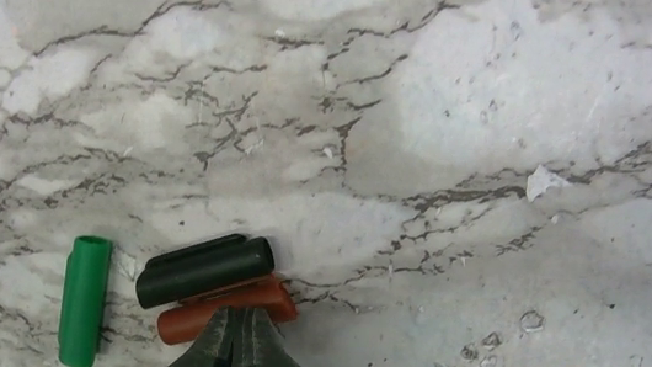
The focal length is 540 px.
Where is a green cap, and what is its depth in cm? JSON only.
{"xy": [92, 248], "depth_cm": 16.2}
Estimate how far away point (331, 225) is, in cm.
15.3
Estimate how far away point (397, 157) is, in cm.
14.5
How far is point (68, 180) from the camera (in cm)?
16.9
